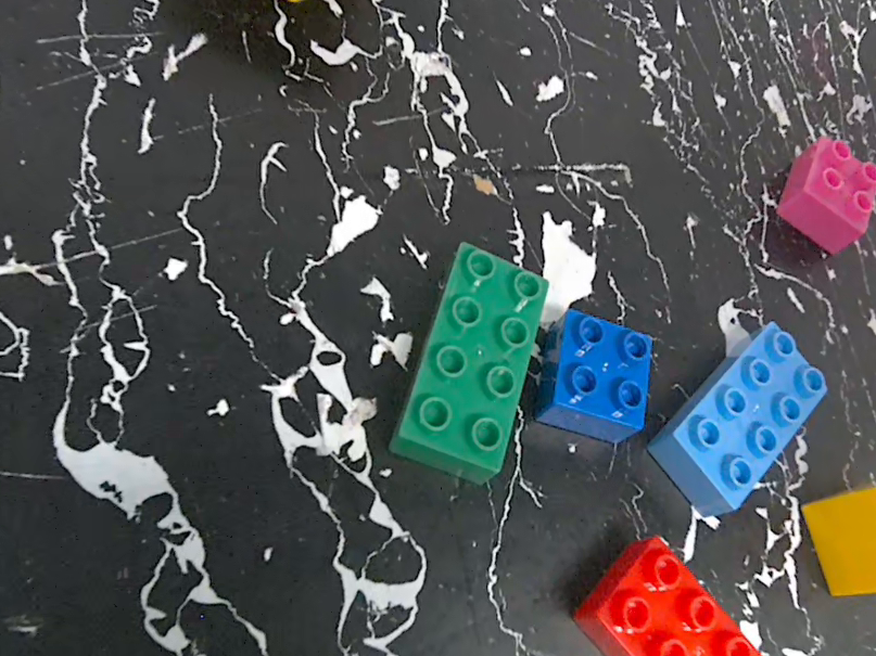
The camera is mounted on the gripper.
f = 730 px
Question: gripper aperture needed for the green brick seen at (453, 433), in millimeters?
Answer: 31

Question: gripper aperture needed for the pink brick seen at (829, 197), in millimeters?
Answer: 37

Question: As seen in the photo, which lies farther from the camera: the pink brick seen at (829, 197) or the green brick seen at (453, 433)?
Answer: pink brick

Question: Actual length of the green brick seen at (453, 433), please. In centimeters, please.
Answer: 6.5

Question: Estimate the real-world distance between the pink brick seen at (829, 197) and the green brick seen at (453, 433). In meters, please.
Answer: 0.185

